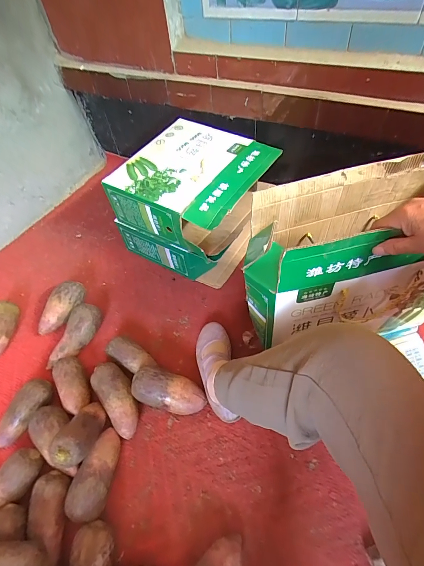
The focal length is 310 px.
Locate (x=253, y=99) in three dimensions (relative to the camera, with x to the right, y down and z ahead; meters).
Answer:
(0.105, -0.467, 0.792)

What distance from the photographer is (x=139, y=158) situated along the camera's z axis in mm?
800

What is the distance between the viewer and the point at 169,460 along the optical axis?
0.65m

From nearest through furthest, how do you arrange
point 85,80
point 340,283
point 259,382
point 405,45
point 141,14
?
point 259,382 < point 340,283 < point 405,45 < point 141,14 < point 85,80

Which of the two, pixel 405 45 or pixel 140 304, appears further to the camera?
pixel 140 304

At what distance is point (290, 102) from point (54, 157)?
0.79 m

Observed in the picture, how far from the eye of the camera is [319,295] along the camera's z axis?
48.6cm

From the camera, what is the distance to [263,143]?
0.84 metres

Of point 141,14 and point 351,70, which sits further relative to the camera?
point 141,14

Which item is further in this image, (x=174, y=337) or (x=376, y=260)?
(x=174, y=337)

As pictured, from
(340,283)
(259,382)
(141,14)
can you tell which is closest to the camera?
(259,382)

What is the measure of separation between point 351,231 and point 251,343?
0.36 meters

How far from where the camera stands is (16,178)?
3.247ft

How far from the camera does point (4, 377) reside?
774mm

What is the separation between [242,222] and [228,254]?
6.25 inches

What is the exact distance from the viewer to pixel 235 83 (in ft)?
2.54

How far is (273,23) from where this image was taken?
0.68 meters

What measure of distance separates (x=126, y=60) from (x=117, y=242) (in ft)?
1.71

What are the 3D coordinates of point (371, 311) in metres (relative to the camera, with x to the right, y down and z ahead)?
(0.285, 0.051, 0.556)

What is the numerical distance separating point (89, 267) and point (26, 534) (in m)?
0.66

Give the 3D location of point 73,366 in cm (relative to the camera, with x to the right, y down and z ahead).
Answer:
(-32.3, 19.4, 72.8)

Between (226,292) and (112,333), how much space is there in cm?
33.3

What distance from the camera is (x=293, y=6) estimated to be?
63.8 cm
